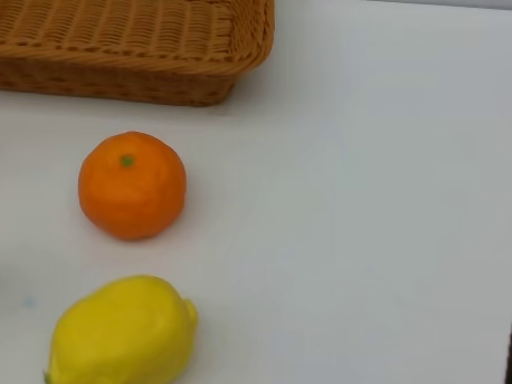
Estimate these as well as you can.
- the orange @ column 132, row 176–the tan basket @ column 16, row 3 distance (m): 0.285
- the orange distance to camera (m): 0.438
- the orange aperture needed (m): 0.071
